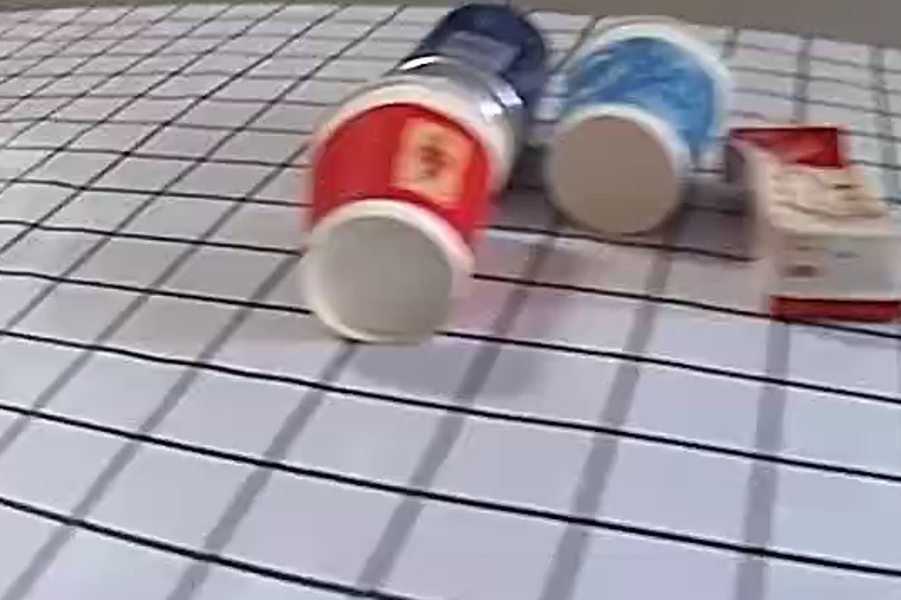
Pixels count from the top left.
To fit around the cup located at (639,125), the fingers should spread 6.3 centimeters.
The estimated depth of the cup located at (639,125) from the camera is 36.7 centimeters.
